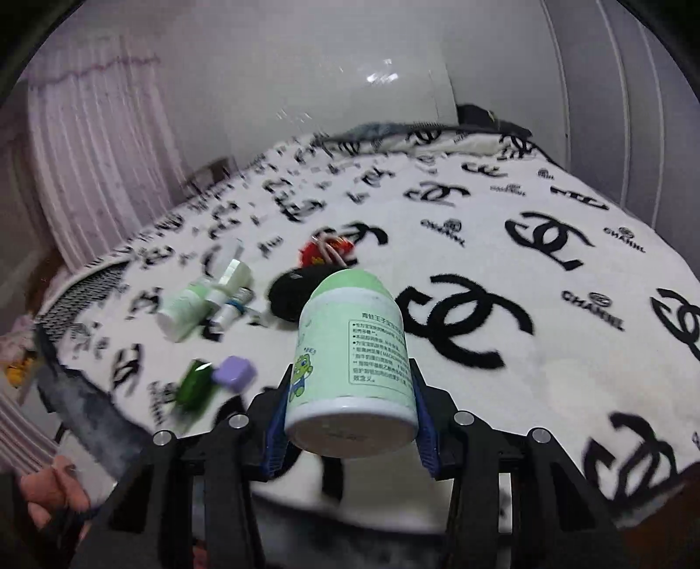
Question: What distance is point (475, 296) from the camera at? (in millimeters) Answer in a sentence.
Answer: Point (475, 296) sits 219 mm from the camera.

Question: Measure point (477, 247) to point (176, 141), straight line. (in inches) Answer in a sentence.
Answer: The vector from point (477, 247) to point (176, 141) has a length of 109.6 in.

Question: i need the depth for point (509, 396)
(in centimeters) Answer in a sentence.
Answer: Looking through the camera, point (509, 396) is about 14.7 cm away.

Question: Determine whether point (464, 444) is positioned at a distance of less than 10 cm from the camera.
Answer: Yes.

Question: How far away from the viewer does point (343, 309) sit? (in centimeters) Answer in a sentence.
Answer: In camera coordinates, point (343, 309) has a depth of 10.2 cm.

